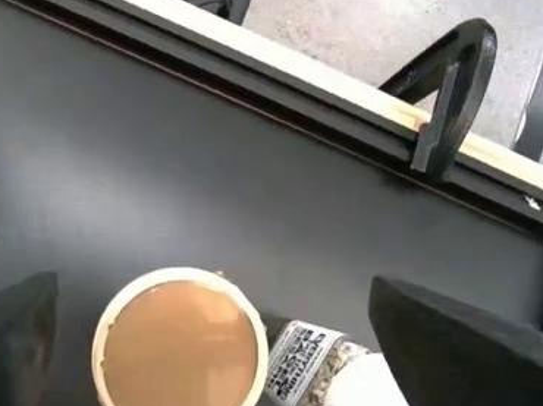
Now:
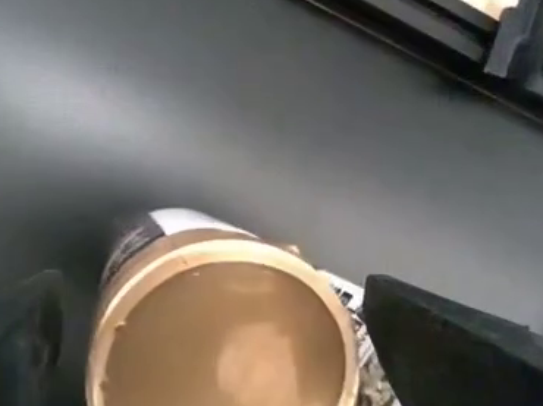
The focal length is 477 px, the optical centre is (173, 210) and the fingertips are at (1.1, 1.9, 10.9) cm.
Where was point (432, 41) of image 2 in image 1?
[373, 148]
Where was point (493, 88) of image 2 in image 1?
[424, 180]
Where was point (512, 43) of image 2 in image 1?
[428, 147]
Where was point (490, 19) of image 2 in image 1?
[412, 132]
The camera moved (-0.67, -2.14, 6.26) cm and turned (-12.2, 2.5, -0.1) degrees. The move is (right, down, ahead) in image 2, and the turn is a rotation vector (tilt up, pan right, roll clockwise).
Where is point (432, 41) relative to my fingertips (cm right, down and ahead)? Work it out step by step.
Same point in image 1: (373, 148)
Lens distortion: small
With the camera's turn undone = (373, 148) rotated by (12.2, -2.5, 0.1) degrees = (359, 43)
Parallax in x = 359 - 432 = -73 px
Pixels from centre = 359 - 173 = 186 px
Depth = (focal length · move right - pixels from centre · move ahead) / parallax = (477 · (-0.67) - 186 · 6.26) / (-73) = (-319.59 - 1164.36) / (-73) = -1483.95 / (-73) = 20.3 cm
Right of the camera ≈ 11.2 cm
Down from the camera ≈ -7.3 cm
From the fingertips = (right, down, depth) - fingertips = (11.2, -7.3, 20.3) - (1.1, 1.9, 10.9) = (10.1, -9.2, 9.4) cm
If I closed now, would that point be between the fingertips? no
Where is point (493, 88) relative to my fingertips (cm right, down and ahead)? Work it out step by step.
Same point in image 1: (424, 180)
Lens distortion: small
With the camera's turn undone = (424, 180) rotated by (12.2, -2.5, 0.1) degrees = (407, 77)
Parallax in x = 407 - 493 = -86 px
Pixels from centre = 407 - 173 = 234 px
Depth = (focal length · move right - pixels from centre · move ahead) / parallax = (477 · (-0.67) - 234 · 6.26) / (-86) = (-319.59 - 1464.84) / (-86) = -1784.43 / (-86) = 20.7 cm
Right of the camera ≈ 14.1 cm
Down from the camera ≈ -5.4 cm
From the fingertips = (right, down, depth) - fingertips = (14.1, -5.4, 20.7) - (1.1, 1.9, 10.9) = (13.0, -7.3, 9.8) cm
If I closed now, would that point be between the fingertips? no
